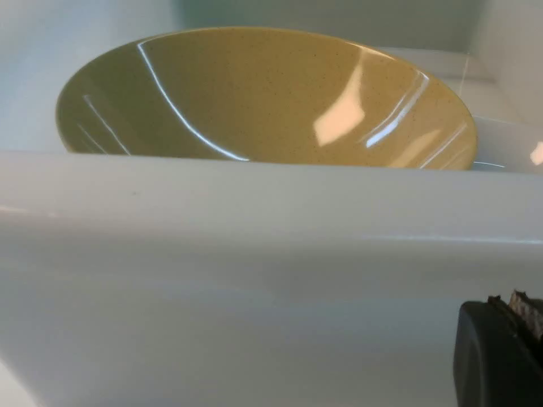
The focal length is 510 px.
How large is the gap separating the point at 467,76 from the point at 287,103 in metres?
0.281

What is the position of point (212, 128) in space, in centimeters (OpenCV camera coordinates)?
(-4.1, -5.2, 35.8)

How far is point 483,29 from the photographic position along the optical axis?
0.570m

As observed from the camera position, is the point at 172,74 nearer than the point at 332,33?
Yes

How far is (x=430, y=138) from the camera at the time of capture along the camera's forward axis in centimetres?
30.1

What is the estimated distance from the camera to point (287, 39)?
1.223 feet

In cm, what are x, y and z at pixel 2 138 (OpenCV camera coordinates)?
(-19.4, -4.7, 38.8)

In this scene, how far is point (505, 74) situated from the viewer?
0.515 m

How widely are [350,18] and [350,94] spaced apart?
0.261 metres

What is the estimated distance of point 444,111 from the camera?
0.988 ft

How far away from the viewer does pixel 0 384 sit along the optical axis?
23.2 cm

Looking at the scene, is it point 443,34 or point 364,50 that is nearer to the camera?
point 364,50

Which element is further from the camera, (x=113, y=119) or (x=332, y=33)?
(x=332, y=33)

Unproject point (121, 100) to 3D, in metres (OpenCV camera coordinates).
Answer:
(-0.089, -0.061, 0.313)

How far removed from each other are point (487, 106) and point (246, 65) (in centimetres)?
26.5

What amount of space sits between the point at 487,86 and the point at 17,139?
0.448 metres

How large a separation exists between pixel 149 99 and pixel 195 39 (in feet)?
0.189

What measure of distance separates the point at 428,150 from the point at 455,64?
32.9cm

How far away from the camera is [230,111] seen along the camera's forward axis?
14.31 inches

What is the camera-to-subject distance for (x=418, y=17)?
0.579 m

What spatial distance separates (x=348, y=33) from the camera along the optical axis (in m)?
0.595
